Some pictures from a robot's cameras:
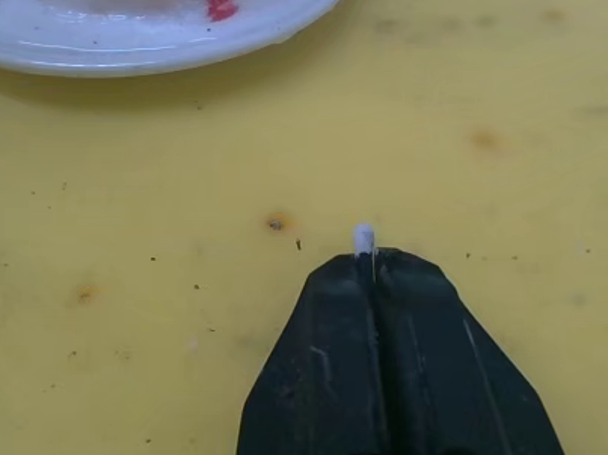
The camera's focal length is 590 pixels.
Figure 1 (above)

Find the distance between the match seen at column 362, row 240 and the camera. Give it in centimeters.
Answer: 10.8 centimeters
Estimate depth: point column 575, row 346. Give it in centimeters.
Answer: 9.6 centimeters
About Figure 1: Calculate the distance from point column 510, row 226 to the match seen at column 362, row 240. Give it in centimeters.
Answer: 3.0 centimeters
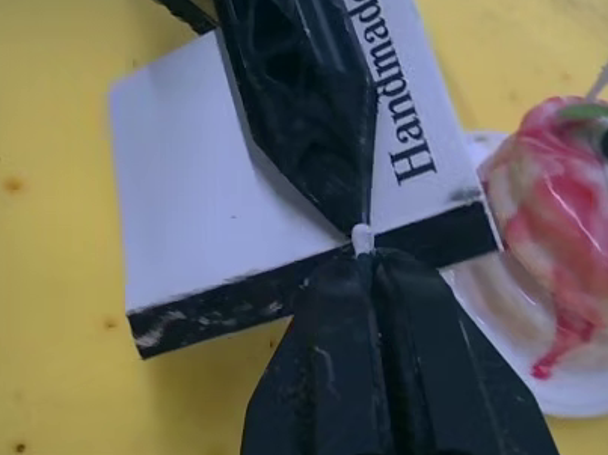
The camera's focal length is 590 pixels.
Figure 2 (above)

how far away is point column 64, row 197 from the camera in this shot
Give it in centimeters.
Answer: 19.3 centimeters
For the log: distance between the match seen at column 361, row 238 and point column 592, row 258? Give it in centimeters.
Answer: 9.4 centimeters
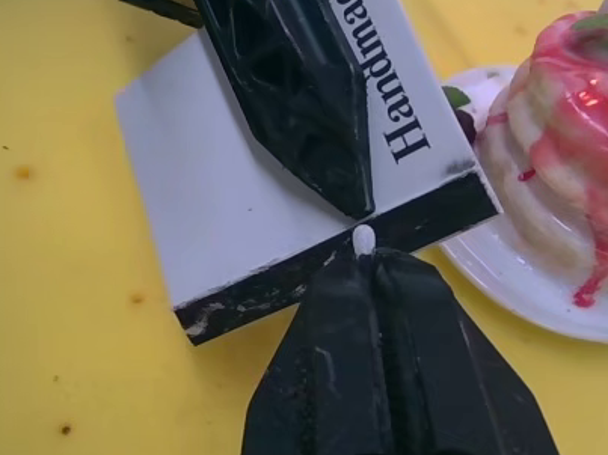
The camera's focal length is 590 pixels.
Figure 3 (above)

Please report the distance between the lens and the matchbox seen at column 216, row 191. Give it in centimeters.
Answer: 14.2 centimeters
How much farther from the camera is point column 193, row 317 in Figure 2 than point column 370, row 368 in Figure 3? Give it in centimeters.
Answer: 6.2 centimeters
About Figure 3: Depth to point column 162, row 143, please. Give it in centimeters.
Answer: 15.4 centimeters
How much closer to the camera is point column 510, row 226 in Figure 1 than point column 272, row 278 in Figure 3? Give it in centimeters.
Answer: 2.1 centimeters
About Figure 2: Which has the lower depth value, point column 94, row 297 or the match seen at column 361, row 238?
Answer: The match seen at column 361, row 238
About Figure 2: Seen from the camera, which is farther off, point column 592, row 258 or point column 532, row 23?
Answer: Point column 532, row 23
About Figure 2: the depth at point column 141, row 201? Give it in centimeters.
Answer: 14.0 centimeters
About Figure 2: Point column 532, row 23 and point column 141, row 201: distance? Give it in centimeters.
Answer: 27.9 centimeters
